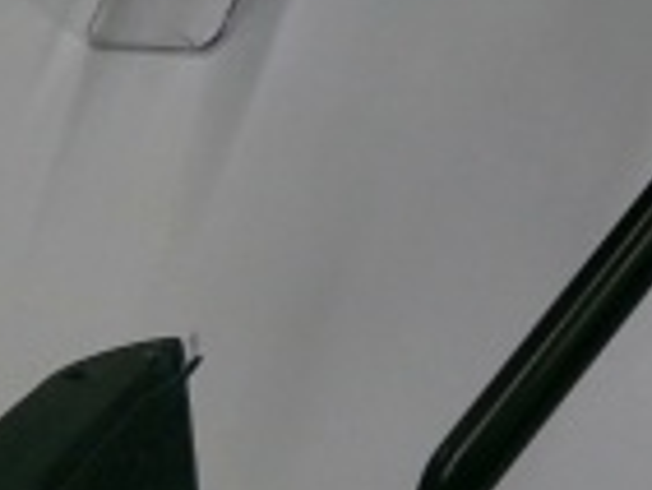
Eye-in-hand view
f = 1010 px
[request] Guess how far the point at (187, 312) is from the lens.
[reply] 26.2 centimeters.
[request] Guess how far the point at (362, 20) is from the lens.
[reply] 26.8 centimeters.
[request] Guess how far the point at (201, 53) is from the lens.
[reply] 29.9 centimeters.
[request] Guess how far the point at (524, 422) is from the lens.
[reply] 10.4 centimeters.
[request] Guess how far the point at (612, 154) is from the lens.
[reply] 20.9 centimeters.
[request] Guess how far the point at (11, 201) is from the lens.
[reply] 32.1 centimeters.
